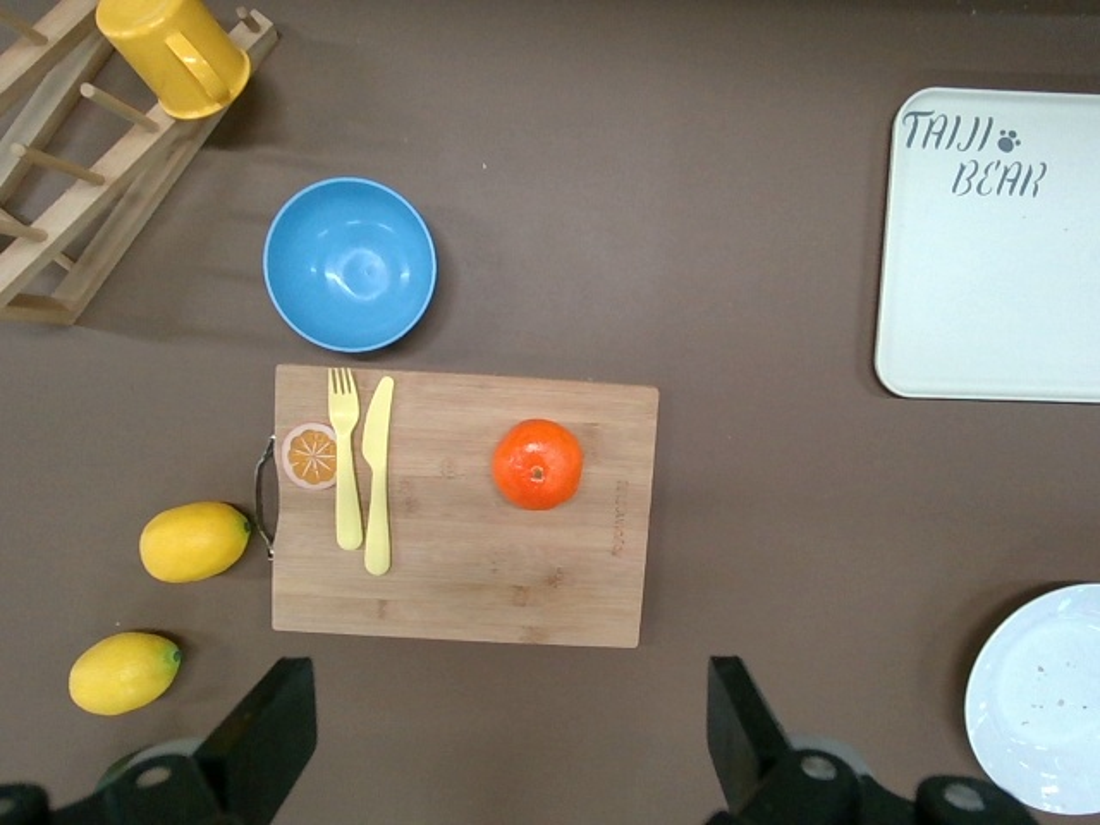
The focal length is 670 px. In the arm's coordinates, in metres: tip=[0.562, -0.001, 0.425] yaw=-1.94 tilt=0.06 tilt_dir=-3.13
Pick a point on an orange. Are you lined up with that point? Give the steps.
Orange: at (540, 456)
Going straight down, the gripper lands at: (533, 433)
Error right in the picture ≈ 0.006 m
Error up in the picture ≈ -0.017 m
Picture right, in the arm's axes = (cos(yaw), sin(yaw)) = (cos(-1.94), sin(-1.94)) = (-0.361, -0.933)
Picture up, in the arm's axes = (-sin(yaw), cos(yaw)) = (0.933, -0.361)
Move = error right × picture right + error up × picture up = 0.006 × (-0.361, -0.933) + (-0.017) × (0.933, -0.361) = (-0.018, 0.001) m
New position = tip + move = (0.562, -0.001) + (-0.018, 0.001) = (0.544, 0.000) m
Length of the move = √((-0.018)² + 0.001²) = 0.018 m
Lined up (within 0.02 m)? 0.018 < 0.02, so yes
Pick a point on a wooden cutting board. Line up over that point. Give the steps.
Wooden cutting board: at (487, 571)
Going straight down, the gripper lands at: (533, 433)
Error right in the picture ≈ -0.045 m
Error up in the picture ≈ -0.130 m
Picture right, in the arm's axes = (cos(yaw), sin(yaw)) = (cos(-1.94), sin(-1.94)) = (-0.361, -0.933)
Picture up, in the arm's axes = (-sin(yaw), cos(yaw)) = (0.933, -0.361)
Move = error right × picture right + error up × picture up = -0.045 × (-0.361, -0.933) + (-0.130) × (0.933, -0.361) = (-0.105, 0.089) m
New position = tip + move = (0.562, -0.001) + (-0.105, 0.089) = (0.457, 0.088) m
Length of the move = √((-0.105)² + 0.089²) = 0.138 m
Lined up to begin with (within 0.02 m)? 0.138 ≥ 0.02, so no
